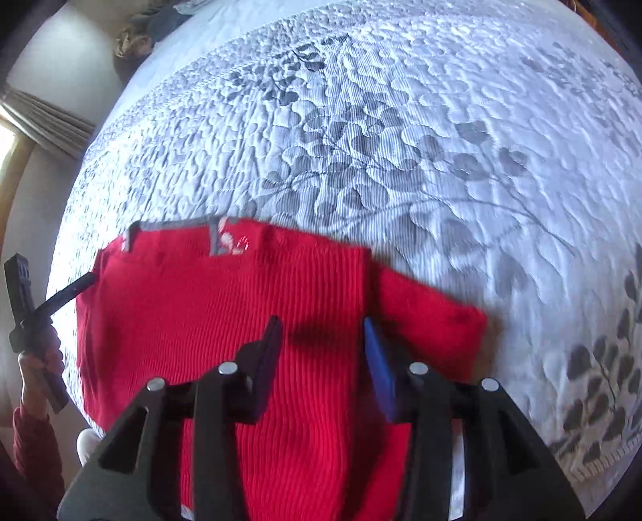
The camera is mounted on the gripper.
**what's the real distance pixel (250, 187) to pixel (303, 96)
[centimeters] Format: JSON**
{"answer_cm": 11.1}

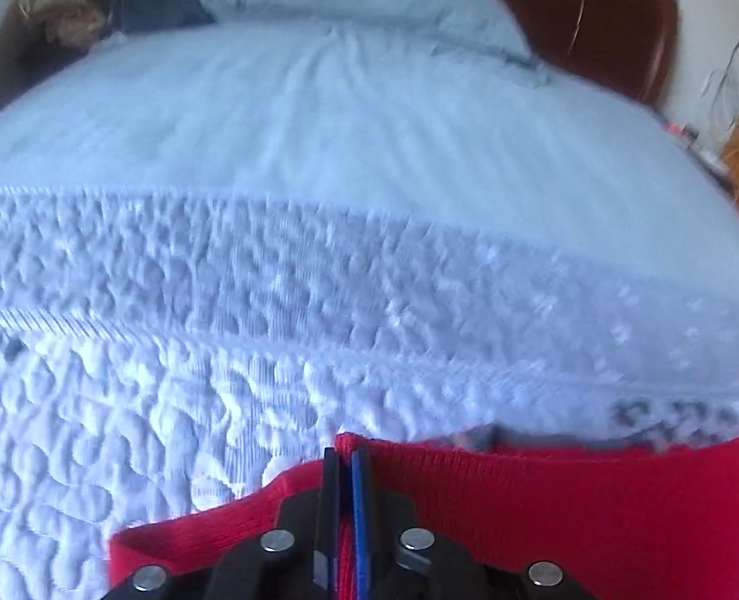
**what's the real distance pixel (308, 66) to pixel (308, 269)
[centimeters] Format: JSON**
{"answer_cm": 65.9}

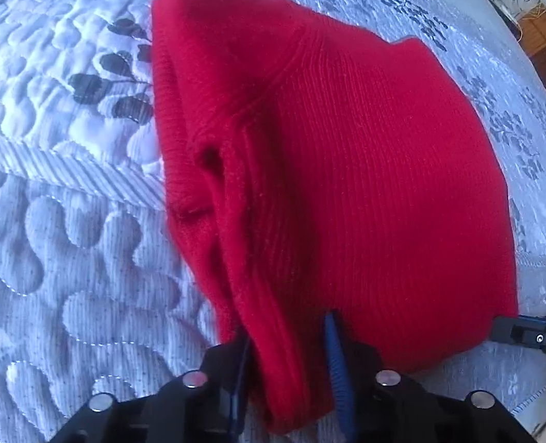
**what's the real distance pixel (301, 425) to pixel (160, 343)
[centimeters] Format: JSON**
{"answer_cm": 6.0}

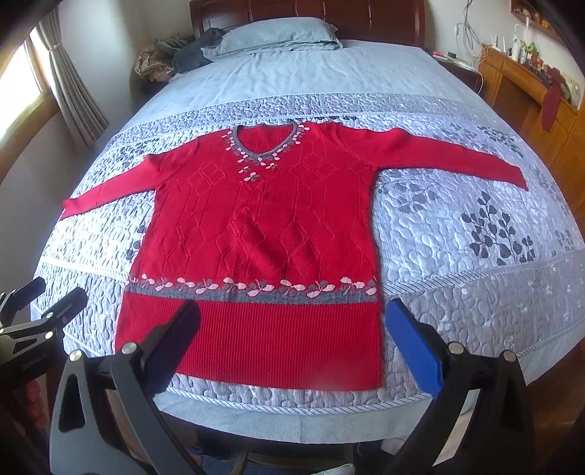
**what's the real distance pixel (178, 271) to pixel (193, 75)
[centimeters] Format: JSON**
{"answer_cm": 120.6}

